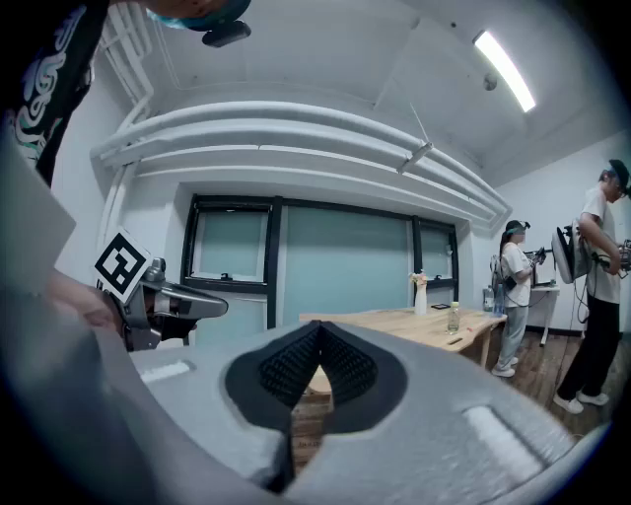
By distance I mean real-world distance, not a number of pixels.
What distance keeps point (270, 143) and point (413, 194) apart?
1.622 metres

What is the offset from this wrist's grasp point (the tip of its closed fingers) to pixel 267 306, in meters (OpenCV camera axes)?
(-0.473, 0.505, 1.267)

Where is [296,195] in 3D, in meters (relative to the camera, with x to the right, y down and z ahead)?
(-0.215, -0.569, 1.517)

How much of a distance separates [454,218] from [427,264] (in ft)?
2.700

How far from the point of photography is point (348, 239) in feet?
5.574

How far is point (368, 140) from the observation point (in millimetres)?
1054

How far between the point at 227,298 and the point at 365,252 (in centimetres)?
161.6

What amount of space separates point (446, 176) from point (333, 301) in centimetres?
188.1

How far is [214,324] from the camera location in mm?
1329

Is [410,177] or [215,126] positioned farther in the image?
[410,177]

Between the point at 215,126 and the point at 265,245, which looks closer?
the point at 215,126

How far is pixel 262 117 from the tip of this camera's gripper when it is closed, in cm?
124.0

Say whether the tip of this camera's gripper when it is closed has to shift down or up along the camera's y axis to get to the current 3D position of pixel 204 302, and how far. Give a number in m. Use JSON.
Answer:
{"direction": "down", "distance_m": 0.025}

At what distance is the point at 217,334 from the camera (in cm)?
131.3

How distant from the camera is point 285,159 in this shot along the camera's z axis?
4.109 feet

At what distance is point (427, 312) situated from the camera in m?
1.039

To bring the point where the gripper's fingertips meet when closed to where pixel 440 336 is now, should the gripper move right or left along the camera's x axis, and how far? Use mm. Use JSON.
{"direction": "right", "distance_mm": 664}

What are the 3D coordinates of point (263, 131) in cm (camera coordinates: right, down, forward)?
(-39.7, -88.6, 91.5)

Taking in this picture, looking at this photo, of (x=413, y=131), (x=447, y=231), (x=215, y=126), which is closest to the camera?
(x=215, y=126)

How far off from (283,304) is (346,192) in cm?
131.1

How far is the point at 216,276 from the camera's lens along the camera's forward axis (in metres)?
1.424

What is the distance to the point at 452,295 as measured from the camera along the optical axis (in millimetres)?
1863

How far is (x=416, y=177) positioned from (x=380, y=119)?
29.50 inches

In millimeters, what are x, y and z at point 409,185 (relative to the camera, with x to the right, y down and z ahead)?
(1078, -737, 1489)

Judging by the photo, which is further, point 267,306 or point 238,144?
point 267,306

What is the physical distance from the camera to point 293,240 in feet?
5.254

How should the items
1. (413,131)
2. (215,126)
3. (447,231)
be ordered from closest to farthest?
(215,126) < (413,131) < (447,231)
